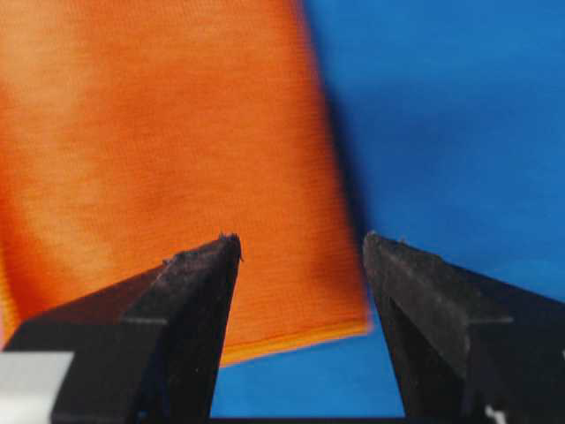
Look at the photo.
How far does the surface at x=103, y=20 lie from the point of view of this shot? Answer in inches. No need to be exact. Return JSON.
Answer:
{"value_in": 9}
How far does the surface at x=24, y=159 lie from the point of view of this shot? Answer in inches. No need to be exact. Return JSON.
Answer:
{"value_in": 9}
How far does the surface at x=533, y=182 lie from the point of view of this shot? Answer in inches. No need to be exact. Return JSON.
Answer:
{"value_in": 8}
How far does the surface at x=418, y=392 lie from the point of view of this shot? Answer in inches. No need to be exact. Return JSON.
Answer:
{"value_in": 5}
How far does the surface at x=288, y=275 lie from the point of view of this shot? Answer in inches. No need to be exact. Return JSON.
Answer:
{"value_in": 9}
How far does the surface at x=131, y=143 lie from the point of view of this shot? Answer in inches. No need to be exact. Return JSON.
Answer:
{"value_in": 9}
